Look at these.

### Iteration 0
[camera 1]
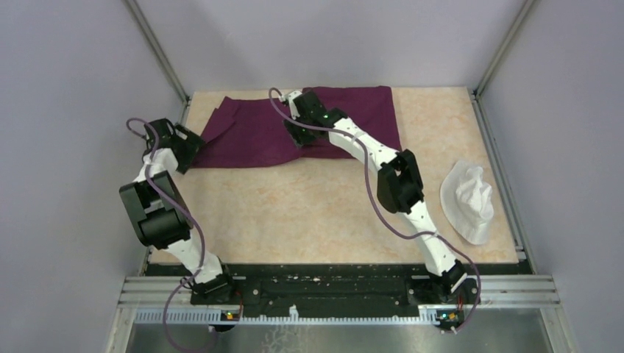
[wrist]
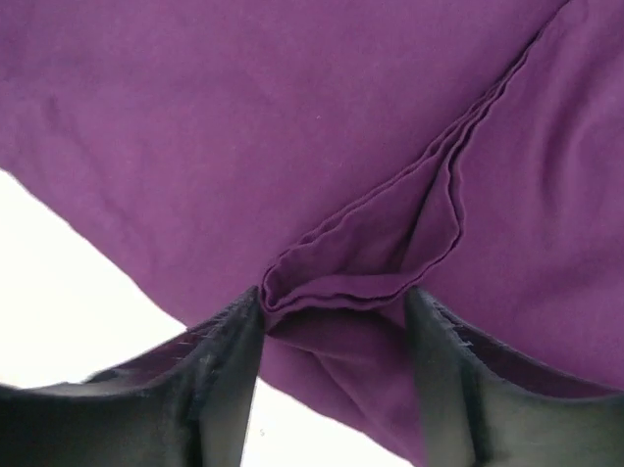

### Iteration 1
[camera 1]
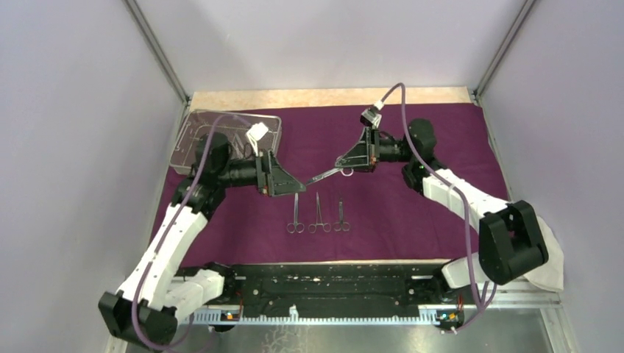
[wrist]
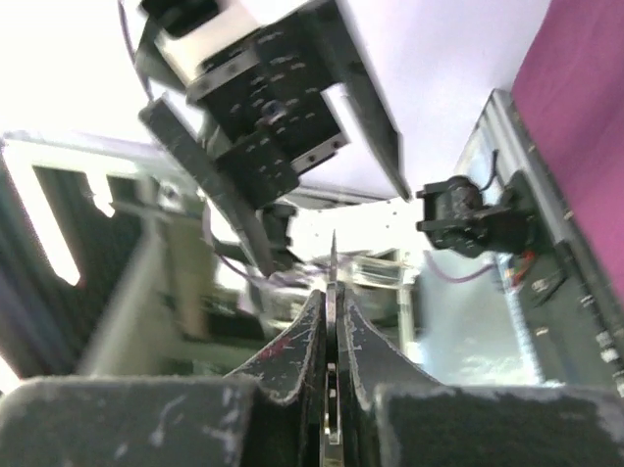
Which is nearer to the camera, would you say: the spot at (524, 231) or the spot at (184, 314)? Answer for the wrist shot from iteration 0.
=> spot at (524, 231)
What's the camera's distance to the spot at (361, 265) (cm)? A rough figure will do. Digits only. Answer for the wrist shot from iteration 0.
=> 18
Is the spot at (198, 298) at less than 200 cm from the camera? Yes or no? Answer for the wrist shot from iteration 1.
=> no
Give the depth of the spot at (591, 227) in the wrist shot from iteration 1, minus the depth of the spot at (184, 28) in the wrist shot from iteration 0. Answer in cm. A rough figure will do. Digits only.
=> 22
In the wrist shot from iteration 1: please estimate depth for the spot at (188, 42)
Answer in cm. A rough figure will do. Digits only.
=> 25
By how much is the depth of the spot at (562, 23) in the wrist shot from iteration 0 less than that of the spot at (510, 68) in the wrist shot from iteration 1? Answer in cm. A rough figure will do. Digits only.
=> 53
